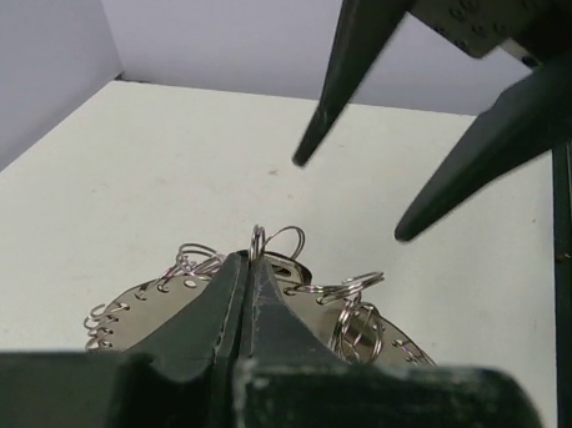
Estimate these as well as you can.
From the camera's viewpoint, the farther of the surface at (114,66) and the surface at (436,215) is the surface at (114,66).
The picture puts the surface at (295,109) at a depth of 73.0 cm.
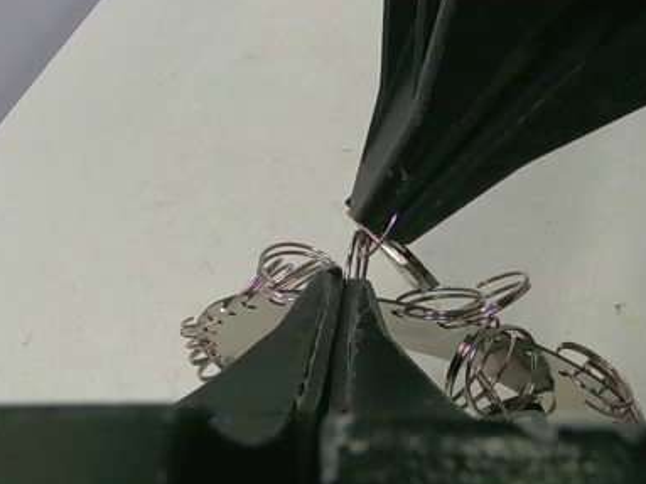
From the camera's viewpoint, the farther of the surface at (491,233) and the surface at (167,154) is the surface at (167,154).
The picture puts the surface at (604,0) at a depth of 8.7 cm.
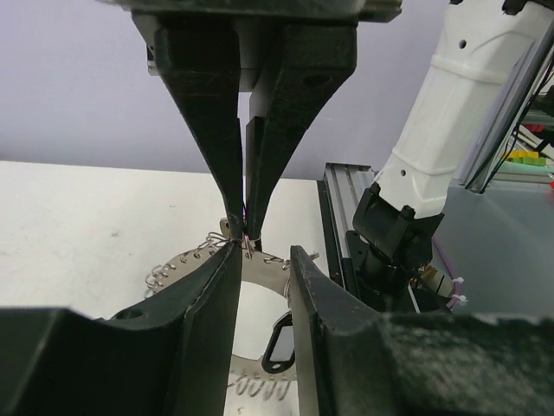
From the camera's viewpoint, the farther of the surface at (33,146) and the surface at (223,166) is the surface at (33,146).
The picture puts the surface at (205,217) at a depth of 55.1 cm.
